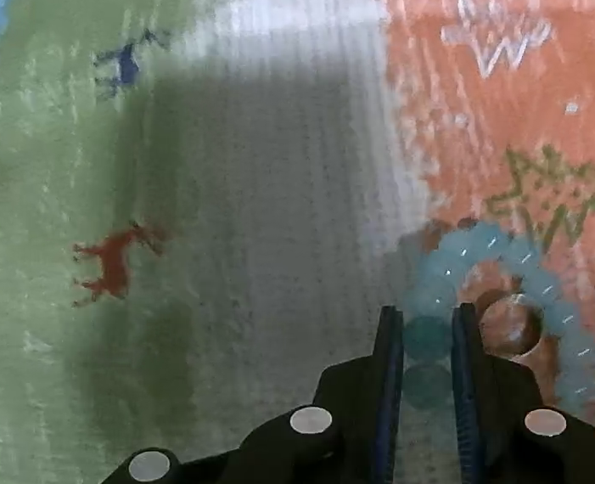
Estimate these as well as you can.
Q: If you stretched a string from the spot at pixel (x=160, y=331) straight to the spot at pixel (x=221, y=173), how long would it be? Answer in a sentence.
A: The distance from the spot at pixel (x=160, y=331) to the spot at pixel (x=221, y=173) is 54 millimeters.
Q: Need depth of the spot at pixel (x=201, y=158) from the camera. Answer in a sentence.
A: The spot at pixel (x=201, y=158) sits 171 millimeters from the camera.
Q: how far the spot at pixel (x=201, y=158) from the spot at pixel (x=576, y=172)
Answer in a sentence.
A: In the real scene, the spot at pixel (x=201, y=158) and the spot at pixel (x=576, y=172) are separated by 123 millimeters, point to point.
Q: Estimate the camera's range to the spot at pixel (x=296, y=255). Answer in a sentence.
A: The spot at pixel (x=296, y=255) appears at a camera distance of 155 millimeters.
